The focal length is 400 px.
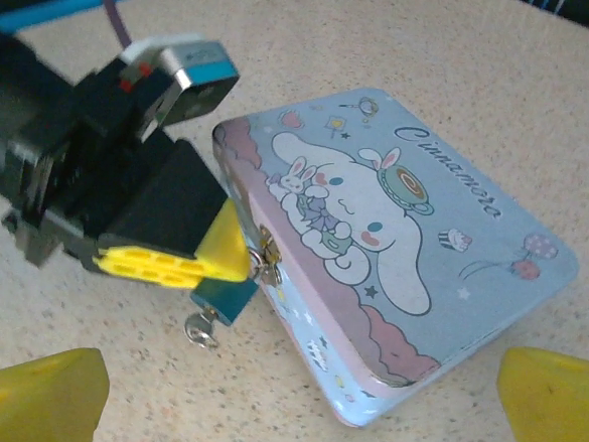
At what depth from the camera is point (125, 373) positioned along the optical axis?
0.233 m

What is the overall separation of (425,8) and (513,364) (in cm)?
53.8

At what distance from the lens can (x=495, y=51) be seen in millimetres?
445

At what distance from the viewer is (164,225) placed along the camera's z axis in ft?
0.530

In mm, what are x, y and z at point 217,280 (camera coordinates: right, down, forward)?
(-36, 28, 188)

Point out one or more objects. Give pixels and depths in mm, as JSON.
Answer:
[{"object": "key", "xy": [201, 328], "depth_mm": 184}, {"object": "small teal padlock", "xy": [222, 296], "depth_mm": 186}, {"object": "pale blue cartoon tin", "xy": [415, 238], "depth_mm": 197}]

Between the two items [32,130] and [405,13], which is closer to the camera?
[32,130]

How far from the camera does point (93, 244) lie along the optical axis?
15.5 cm

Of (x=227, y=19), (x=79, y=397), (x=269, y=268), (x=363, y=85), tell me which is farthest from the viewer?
(x=227, y=19)

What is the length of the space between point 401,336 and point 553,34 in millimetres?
485

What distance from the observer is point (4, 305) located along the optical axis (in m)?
0.260

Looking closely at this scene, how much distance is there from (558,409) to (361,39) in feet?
1.517

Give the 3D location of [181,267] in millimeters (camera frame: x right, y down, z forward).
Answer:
(-51, 21, 179)

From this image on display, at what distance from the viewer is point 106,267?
179 millimetres

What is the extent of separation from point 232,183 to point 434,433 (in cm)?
17.7

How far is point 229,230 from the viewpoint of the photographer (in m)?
0.184

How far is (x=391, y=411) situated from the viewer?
21.9 cm

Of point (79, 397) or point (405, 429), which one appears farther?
point (405, 429)
